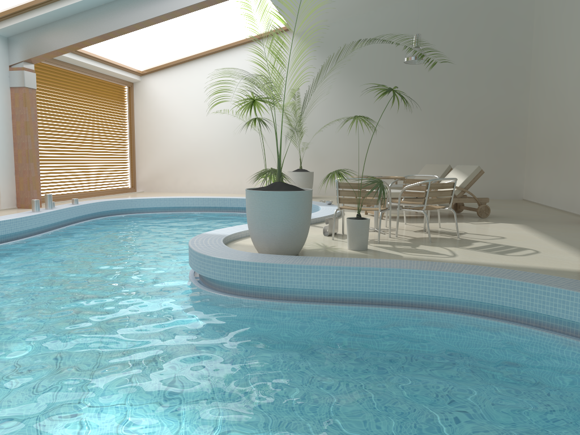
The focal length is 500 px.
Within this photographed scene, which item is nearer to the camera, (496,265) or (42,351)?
(42,351)

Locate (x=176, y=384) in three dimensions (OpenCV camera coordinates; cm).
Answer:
(-60, 89, 267)

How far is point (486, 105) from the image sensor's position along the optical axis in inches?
480

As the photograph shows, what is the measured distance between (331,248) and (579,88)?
641 centimetres

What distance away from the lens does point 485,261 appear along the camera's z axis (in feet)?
15.3

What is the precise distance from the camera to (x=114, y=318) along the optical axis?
3.76 meters

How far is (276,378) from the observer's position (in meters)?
2.75

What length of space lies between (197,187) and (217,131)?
1631 mm

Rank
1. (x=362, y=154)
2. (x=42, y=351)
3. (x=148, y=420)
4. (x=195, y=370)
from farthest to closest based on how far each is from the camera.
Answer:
(x=362, y=154) → (x=42, y=351) → (x=195, y=370) → (x=148, y=420)

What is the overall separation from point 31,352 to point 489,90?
11.8m

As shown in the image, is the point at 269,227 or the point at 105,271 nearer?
the point at 269,227

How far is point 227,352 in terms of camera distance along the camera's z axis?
3123 mm

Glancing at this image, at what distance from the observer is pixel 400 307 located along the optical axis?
4.07m

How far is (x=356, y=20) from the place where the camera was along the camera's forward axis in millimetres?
12550

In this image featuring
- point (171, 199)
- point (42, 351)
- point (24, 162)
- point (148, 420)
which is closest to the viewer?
point (148, 420)

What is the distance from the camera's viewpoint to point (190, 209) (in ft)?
37.2

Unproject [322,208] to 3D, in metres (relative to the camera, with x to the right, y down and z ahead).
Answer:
(0.58, -0.17, 8.96)

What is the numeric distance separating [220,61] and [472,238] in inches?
370

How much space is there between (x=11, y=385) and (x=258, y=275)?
2028 millimetres

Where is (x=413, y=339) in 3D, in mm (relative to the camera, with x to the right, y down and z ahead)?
(825, 817, 3362)

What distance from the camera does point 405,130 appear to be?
12.6 meters

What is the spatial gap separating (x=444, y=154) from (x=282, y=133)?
4139mm
